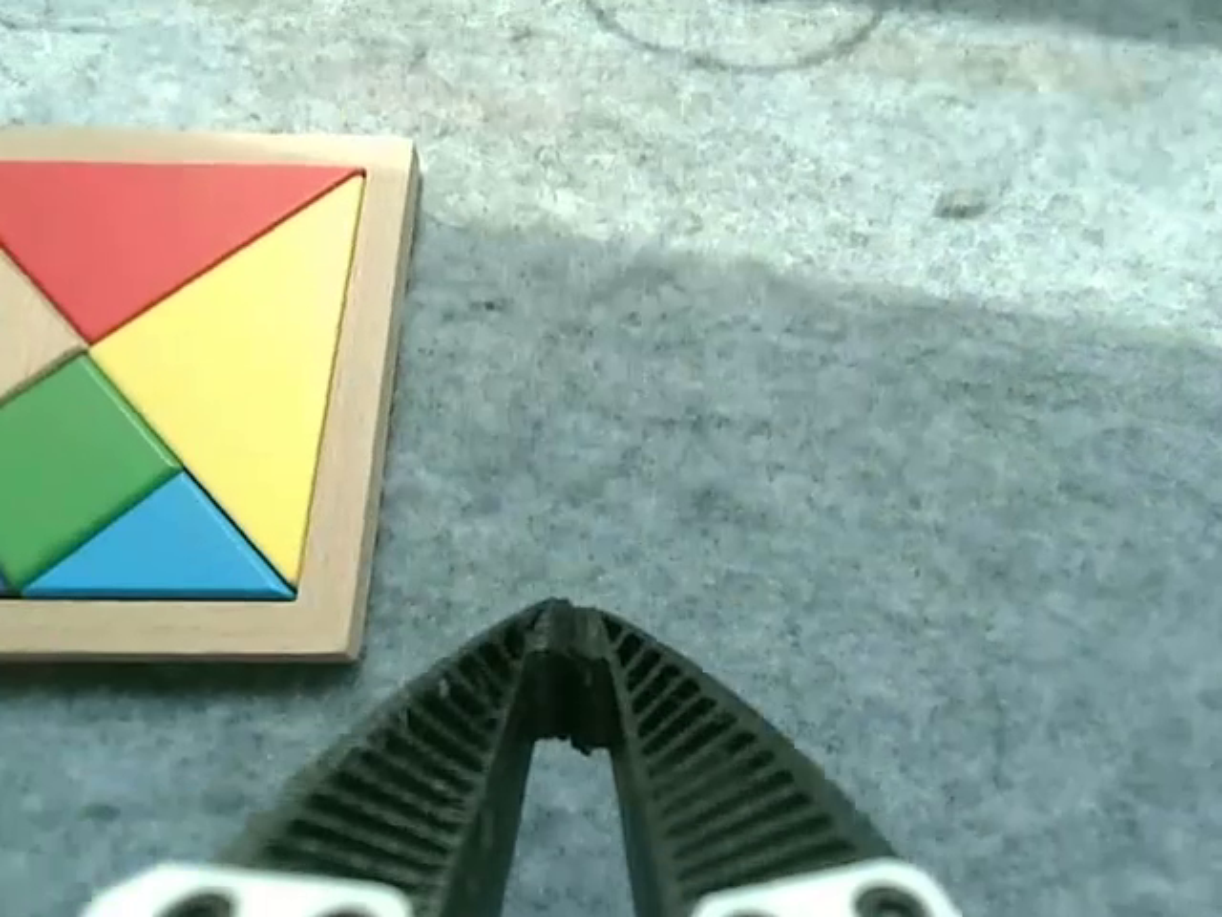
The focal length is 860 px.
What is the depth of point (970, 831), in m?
0.152
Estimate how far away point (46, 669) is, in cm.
15.6
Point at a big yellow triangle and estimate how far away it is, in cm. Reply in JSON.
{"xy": [226, 363], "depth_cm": 17.3}
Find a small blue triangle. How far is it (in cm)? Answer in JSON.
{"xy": [172, 549], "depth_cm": 15.6}
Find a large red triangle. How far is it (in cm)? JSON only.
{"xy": [107, 237], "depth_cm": 18.4}
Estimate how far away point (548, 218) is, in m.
0.204
